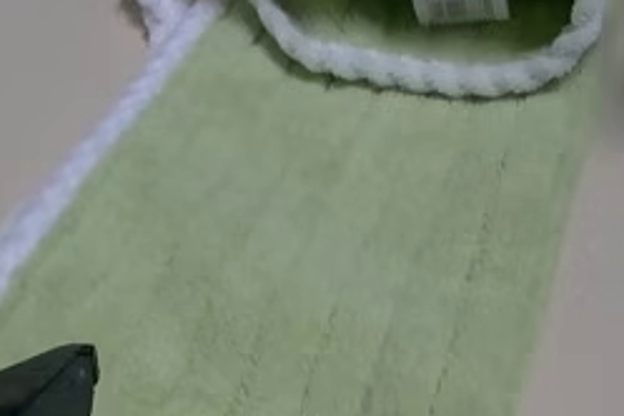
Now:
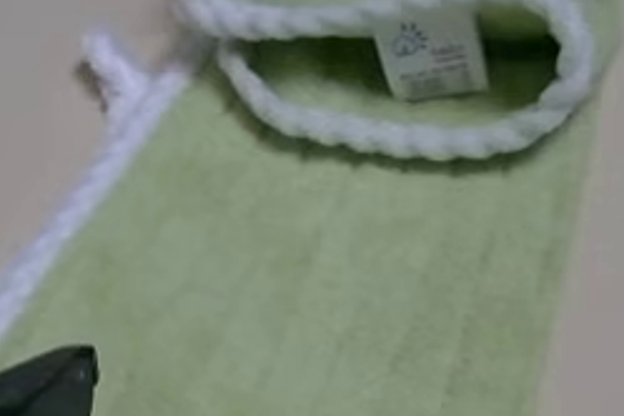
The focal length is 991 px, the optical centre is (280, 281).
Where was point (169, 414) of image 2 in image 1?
[191, 312]
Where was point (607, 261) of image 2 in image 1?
[609, 196]
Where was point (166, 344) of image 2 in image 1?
[191, 250]
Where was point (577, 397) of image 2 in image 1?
[573, 314]
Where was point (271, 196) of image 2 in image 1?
[294, 124]
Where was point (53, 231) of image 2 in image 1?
[88, 148]
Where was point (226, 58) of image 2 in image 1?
out of view
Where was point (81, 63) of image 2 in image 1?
out of view
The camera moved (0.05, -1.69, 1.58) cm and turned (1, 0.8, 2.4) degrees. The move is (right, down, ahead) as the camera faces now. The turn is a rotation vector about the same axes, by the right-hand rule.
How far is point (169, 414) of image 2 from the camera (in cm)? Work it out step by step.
In image 1: (191, 312)
Lens distortion: small
Without the rotation = (191, 312) rotated by (-1, -0.8, -2.4) degrees = (179, 333)
Shift in y = 333 - 414 = -81 px
Pixels from centre = 333 - 281 = 52 px
Depth = (focal length * move down - pixels from centre * move ahead) / shift = (991 * (-1.69) - 52 * 1.58) / (-81) = (-1674.79 - 82.16) / (-81) = -1756.95 / (-81) = 21.7 cm
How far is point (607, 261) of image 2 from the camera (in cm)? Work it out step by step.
In image 1: (609, 196)
Lens distortion: small
Without the rotation = (609, 196) rotated by (-1, -0.8, -2.4) degrees = (590, 200)
Shift in y = 200 - 261 = -61 px
Pixels from centre = 200 - 281 = -81 px
Depth = (focal length * move down - pixels from centre * move ahead) / shift = (991 * (-1.69) - (-81) * 1.58) / (-61) = (-1674.79 - (-127.98)) / (-61) = -1546.81 / (-61) = 25.4 cm
